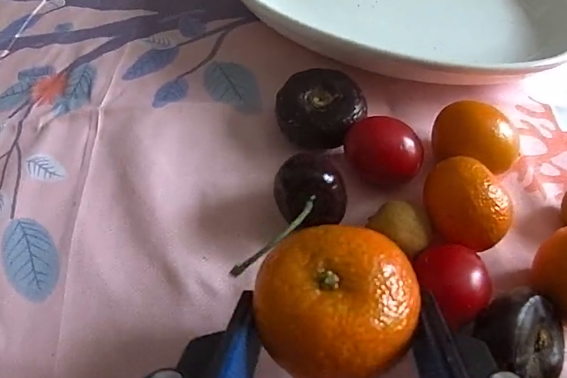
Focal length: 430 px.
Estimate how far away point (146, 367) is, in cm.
13.0
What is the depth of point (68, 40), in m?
0.228
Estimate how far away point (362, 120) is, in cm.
17.3
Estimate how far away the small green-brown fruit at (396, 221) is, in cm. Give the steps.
True span ≈ 2.2 cm
Endpoints: (379, 208), (428, 245)
Span in the image = √((428 − 379)² + (245 − 208)²) = 61 px
Distance = focal length × true span ÷ span in the image = 430 × 2.2 ÷ 61 = 15.5 cm
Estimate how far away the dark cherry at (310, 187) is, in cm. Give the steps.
True span ≈ 2.6 cm
Endpoints: (274, 191), (344, 185)
Span in the image = √((344 − 274)² + (191 − 185)²) = 70 px
Distance = focal length × true span ÷ span in the image = 430 × 2.6 ÷ 70 = 16.0 cm
